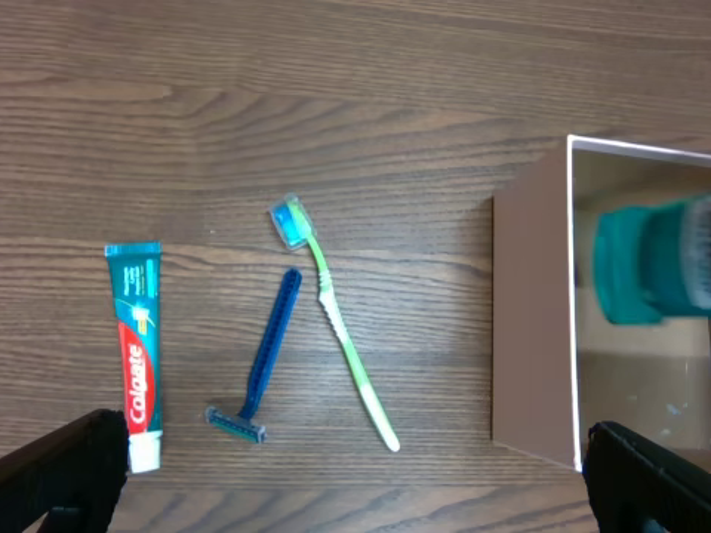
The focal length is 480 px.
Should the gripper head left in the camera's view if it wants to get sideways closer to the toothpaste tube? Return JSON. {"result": "yes"}
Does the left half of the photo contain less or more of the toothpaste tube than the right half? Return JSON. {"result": "more"}
